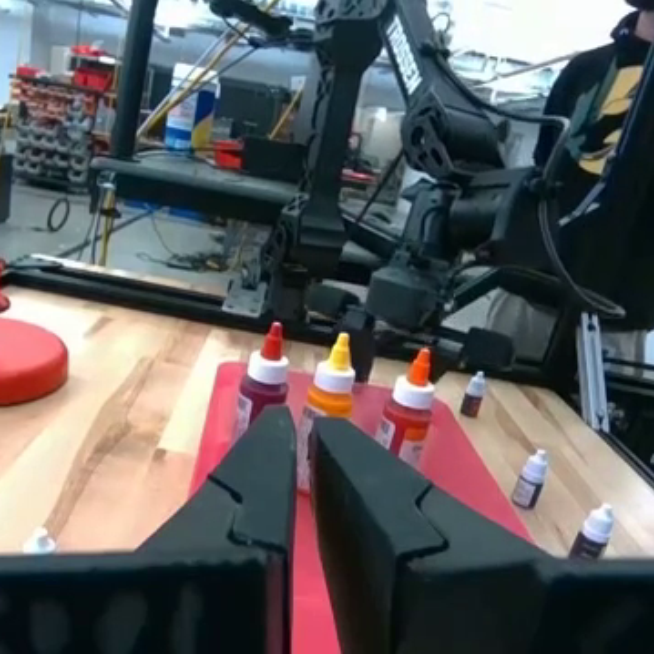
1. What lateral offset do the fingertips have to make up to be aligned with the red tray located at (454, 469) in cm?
right by 15.0 cm
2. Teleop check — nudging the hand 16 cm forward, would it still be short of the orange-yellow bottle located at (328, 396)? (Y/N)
Y
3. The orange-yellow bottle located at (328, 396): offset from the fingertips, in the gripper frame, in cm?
right by 4.1 cm, down by 13.0 cm and forward by 28.2 cm
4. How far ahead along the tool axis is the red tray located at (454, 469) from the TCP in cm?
31.3 cm
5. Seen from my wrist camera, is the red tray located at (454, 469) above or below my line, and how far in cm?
down by 21.1 cm
